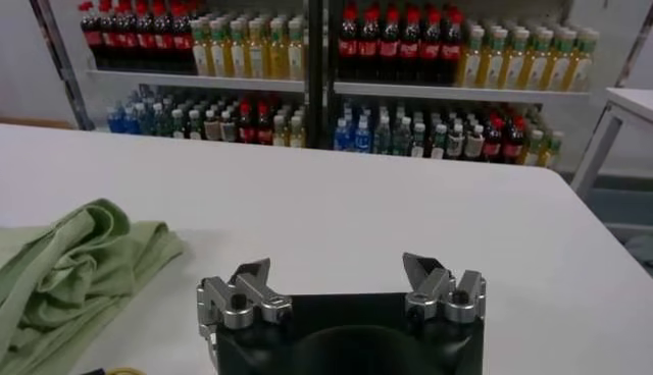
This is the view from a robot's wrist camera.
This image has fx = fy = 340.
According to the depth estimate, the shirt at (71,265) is 11 in from the camera.
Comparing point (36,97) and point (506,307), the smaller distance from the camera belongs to point (506,307).
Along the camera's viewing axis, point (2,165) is 21 in out.
